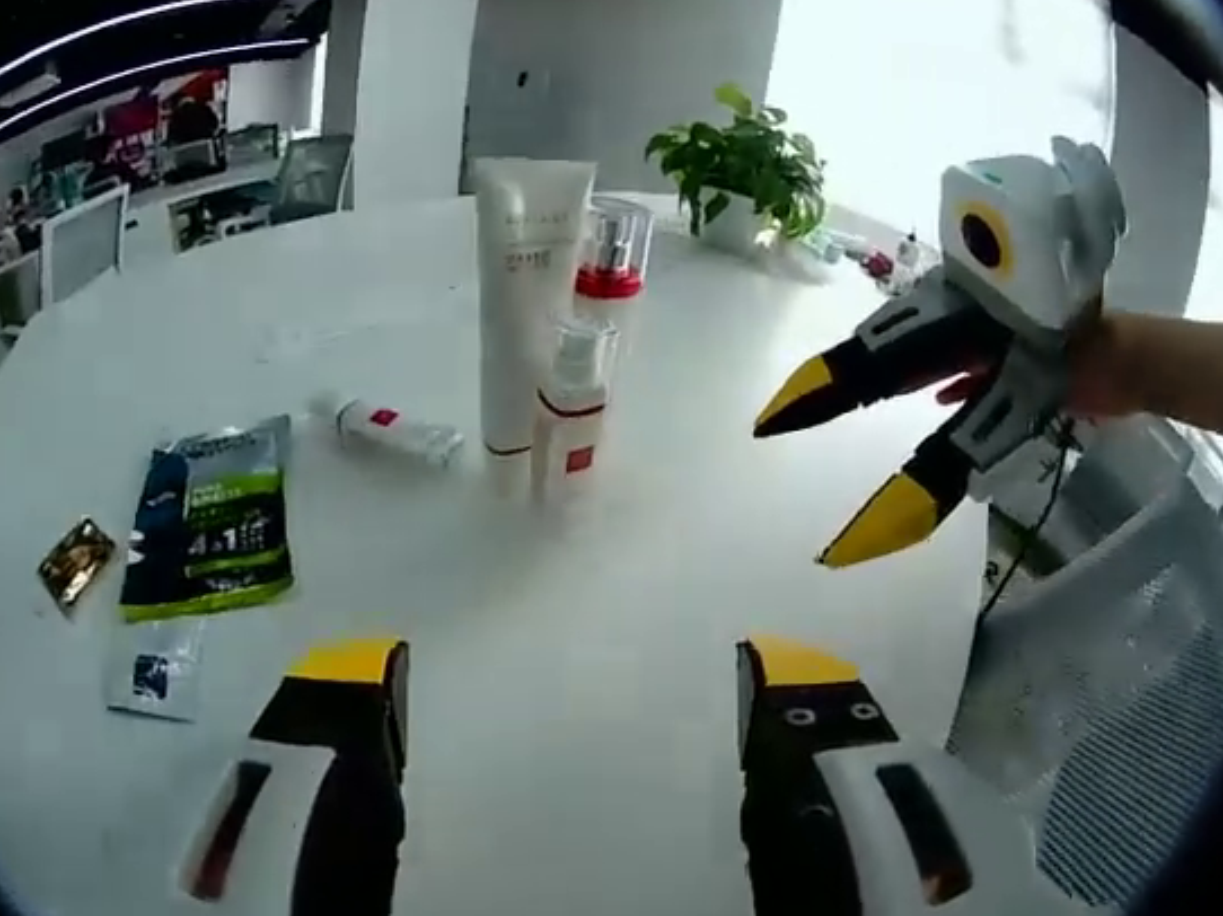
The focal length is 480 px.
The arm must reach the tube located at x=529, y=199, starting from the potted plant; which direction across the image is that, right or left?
left

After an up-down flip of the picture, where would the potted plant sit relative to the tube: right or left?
right

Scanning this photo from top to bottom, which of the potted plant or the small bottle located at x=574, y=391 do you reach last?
the small bottle

